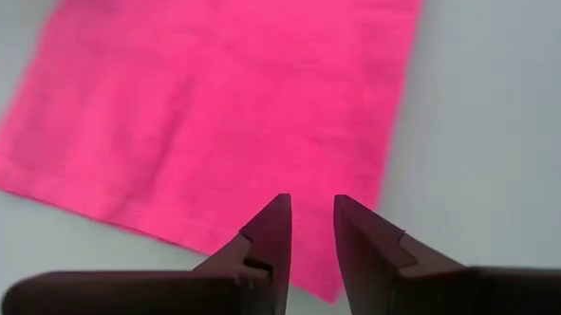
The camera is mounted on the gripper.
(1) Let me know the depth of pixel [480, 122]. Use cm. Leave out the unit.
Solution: 16
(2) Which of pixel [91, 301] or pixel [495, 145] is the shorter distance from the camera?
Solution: pixel [91, 301]
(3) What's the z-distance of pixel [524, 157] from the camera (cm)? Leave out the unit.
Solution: 15
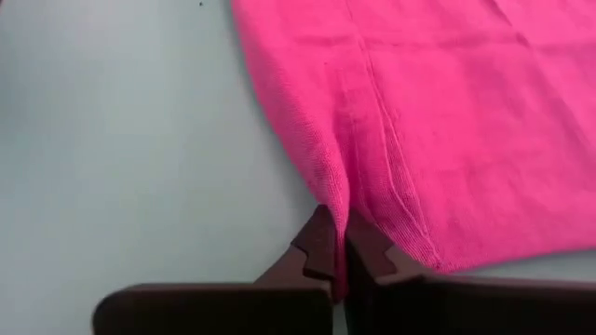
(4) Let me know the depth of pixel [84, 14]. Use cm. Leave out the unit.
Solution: 13
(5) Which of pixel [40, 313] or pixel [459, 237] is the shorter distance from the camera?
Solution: pixel [40, 313]
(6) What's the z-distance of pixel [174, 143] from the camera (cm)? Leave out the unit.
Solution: 11
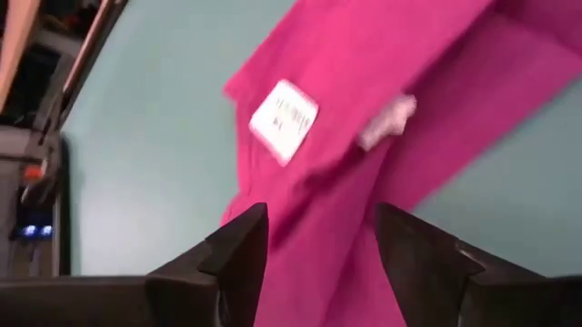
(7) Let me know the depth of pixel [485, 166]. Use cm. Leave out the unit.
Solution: 14
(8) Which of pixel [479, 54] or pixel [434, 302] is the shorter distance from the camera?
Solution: pixel [434, 302]
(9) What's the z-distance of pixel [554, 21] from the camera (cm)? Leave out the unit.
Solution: 13
